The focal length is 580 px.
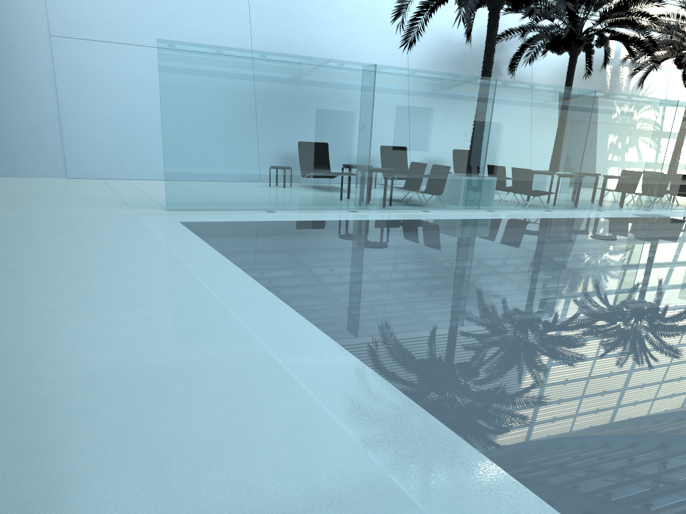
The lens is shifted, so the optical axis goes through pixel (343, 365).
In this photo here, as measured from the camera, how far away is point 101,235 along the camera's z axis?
7.63m

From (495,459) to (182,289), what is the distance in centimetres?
354

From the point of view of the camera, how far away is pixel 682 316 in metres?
5.64

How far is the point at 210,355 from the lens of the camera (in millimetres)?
3867

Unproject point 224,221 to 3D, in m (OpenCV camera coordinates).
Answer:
(-1.96, -2.40, 9.70)

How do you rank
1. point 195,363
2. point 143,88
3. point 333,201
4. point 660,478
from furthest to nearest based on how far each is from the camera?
point 143,88 → point 333,201 → point 195,363 → point 660,478

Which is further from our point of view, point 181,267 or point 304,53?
point 304,53

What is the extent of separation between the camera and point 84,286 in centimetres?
530

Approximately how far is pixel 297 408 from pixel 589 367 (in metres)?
2.25

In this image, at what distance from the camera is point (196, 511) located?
230 cm

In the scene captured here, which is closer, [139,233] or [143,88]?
[139,233]

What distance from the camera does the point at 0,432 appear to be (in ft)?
9.13

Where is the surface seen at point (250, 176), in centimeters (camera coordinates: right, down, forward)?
(-167, -343, 1059)

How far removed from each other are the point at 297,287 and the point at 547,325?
7.89 ft

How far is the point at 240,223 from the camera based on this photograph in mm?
9600

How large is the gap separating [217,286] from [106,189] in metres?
8.67

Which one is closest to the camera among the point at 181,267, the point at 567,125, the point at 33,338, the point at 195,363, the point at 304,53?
the point at 195,363

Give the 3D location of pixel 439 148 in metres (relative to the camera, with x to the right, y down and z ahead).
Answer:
(1.98, -4.48, 12.03)

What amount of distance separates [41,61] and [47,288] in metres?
11.9

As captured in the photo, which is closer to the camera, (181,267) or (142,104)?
(181,267)

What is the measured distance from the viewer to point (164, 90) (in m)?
9.50

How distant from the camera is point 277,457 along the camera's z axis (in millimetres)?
2714

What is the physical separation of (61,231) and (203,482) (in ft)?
21.4
